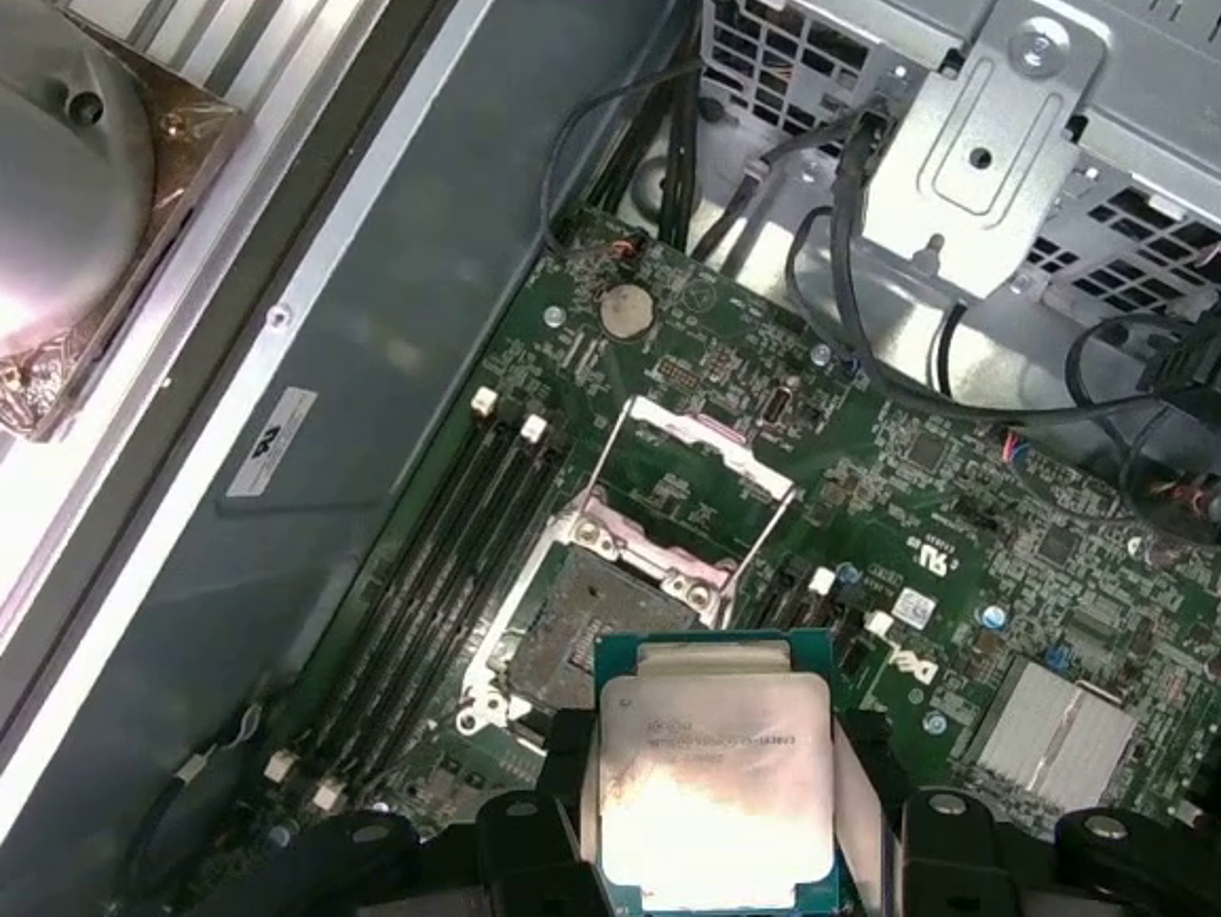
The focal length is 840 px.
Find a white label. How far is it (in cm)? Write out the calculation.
Location: (269, 446)
Edges: (243, 494), (301, 389)
Size in pixels = sqrt((301 - 243)**2 + (494 - 389)**2) = 120 px
Real size ~ 3.0 cm
Depth = focal length * real size / size in pixels = 840 * 3.0 / 120 = 21.0 cm
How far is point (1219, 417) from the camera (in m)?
0.25
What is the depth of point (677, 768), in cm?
15.3
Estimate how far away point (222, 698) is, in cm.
26.6
